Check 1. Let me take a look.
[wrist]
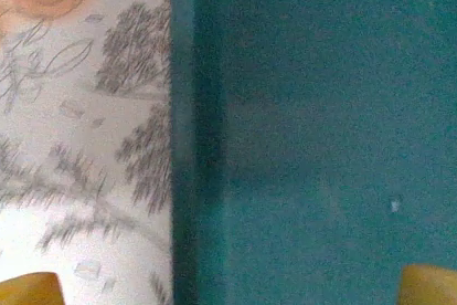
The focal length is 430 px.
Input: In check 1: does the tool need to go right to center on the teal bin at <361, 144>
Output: Yes
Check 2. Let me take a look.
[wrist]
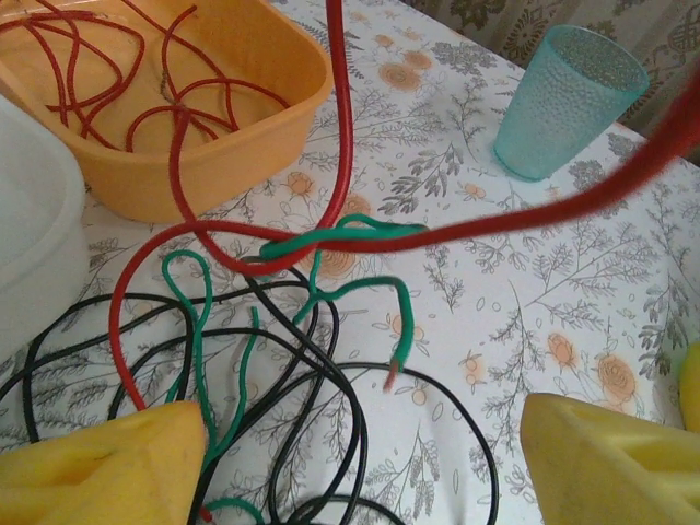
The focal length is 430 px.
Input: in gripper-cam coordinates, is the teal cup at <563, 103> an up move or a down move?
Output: Up
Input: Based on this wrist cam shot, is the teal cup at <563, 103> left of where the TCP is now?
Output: No
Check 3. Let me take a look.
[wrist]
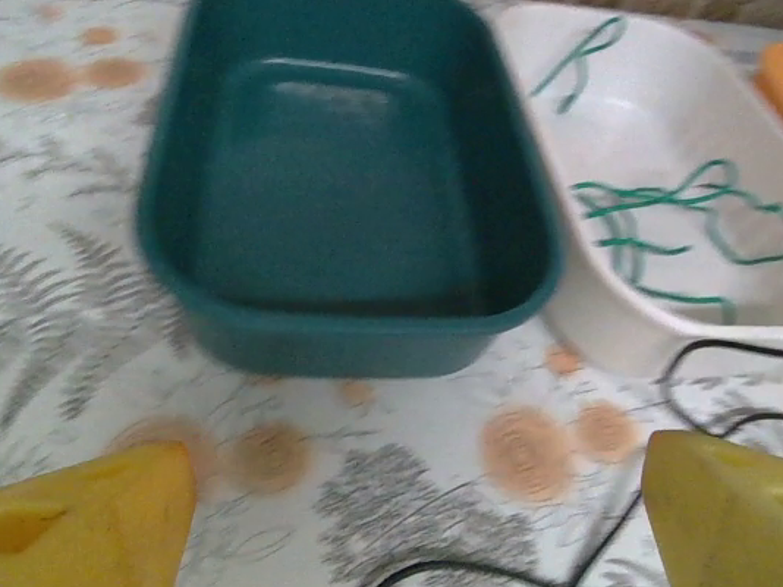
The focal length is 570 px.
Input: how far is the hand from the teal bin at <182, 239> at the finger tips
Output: ~17.9 cm
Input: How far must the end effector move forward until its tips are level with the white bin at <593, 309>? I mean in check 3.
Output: ~14.0 cm
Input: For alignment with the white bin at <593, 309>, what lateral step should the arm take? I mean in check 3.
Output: 7.7 cm right
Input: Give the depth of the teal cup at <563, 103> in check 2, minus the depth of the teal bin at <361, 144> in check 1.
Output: 12.0 cm
